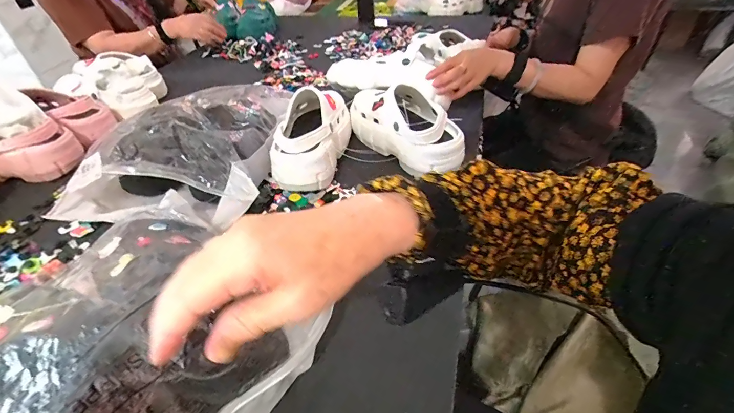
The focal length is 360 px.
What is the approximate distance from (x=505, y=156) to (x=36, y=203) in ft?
3.398

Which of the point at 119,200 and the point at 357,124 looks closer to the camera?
the point at 119,200

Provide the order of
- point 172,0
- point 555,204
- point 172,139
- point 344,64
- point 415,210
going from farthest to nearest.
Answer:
point 172,0, point 344,64, point 172,139, point 555,204, point 415,210

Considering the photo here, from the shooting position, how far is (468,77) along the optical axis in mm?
688

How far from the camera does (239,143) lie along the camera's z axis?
510 mm

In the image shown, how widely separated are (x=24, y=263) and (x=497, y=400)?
86.6cm

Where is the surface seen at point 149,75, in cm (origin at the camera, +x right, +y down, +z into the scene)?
(-54.8, -33.0, 90.0)

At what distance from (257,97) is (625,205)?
613mm

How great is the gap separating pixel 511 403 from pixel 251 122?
75.8cm

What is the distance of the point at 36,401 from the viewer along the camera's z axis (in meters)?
0.232

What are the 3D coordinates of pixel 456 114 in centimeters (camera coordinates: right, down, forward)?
(21.0, -21.6, 84.0)

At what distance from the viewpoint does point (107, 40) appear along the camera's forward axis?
123.1 centimetres

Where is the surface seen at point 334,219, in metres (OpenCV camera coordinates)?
(-0.019, 0.008, 0.209)

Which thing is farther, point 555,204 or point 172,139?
point 172,139

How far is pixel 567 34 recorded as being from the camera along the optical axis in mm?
904

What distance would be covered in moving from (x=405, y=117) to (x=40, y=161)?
0.651m

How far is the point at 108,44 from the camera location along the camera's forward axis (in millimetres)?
1234

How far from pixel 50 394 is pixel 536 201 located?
0.366m

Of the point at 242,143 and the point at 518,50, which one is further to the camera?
the point at 518,50

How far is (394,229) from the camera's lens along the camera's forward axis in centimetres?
22.2

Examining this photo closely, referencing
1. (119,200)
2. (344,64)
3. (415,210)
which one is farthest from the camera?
(344,64)

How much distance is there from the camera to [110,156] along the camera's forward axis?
0.501 meters

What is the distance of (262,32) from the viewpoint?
122.5 cm
